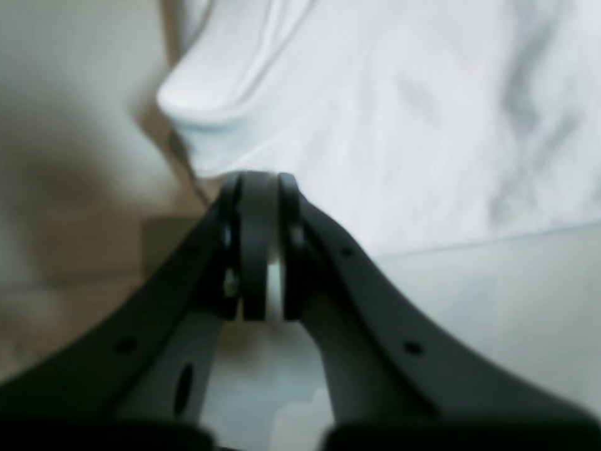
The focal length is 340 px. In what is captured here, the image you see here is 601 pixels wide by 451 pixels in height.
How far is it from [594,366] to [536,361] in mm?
31

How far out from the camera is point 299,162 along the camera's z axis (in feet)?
0.422

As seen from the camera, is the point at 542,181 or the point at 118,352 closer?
the point at 118,352

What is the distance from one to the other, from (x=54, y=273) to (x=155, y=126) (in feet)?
0.265

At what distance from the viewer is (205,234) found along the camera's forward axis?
8.7 cm

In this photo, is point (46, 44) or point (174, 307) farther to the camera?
point (46, 44)

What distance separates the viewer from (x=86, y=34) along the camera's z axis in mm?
128

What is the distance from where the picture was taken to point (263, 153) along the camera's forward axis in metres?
0.127

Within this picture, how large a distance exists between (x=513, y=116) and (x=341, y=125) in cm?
8.0

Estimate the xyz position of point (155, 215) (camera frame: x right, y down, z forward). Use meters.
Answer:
(-0.062, -0.004, 0.142)

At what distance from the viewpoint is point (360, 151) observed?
134 millimetres

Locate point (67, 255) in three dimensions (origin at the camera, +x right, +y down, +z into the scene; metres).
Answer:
(-0.104, 0.013, 0.143)

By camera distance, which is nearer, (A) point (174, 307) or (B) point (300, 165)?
(A) point (174, 307)

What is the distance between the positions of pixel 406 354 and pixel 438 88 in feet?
0.381

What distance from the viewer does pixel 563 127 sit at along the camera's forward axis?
0.158 m

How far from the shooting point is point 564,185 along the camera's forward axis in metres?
0.161

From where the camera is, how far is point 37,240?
0.141 meters

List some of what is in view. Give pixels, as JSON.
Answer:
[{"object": "shirt", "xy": [430, 124]}]
